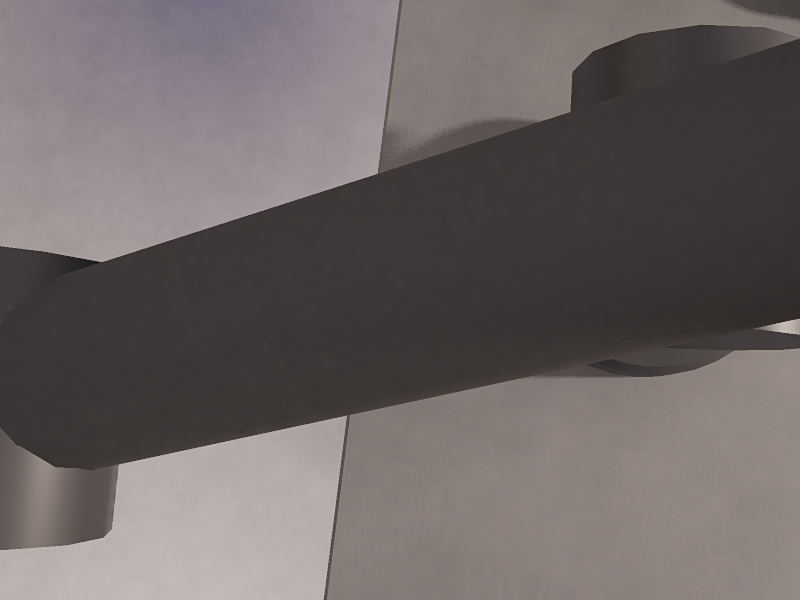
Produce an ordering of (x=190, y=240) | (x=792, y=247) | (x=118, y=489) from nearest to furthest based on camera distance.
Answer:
(x=792, y=247) → (x=190, y=240) → (x=118, y=489)

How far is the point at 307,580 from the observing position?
128.2cm

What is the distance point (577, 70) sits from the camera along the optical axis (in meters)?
0.368

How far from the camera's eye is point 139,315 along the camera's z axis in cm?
29.7

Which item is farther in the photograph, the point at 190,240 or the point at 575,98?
the point at 575,98

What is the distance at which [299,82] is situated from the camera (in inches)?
54.24

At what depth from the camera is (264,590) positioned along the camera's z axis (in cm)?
128.4

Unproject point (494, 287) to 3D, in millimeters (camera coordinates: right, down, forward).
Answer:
(27, -4, 253)

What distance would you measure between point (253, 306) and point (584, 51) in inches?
11.52

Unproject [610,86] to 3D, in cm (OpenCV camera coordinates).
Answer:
(8.2, -8.4, 34.2)

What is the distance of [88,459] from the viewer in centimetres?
32.9

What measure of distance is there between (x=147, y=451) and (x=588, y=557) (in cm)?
24.3

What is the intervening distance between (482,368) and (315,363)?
0.174ft

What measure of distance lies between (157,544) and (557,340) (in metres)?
1.175

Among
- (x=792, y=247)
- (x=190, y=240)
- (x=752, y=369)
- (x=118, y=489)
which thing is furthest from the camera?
(x=118, y=489)

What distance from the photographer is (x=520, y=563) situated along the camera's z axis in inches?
17.96

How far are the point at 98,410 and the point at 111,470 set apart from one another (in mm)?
68

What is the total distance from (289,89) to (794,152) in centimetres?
122.3

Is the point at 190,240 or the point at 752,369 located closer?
the point at 190,240

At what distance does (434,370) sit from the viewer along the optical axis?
0.900ft

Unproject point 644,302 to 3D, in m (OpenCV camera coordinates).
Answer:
(0.068, 0.001, 0.245)

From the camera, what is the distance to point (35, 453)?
0.329 metres

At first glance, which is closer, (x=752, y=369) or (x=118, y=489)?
(x=752, y=369)
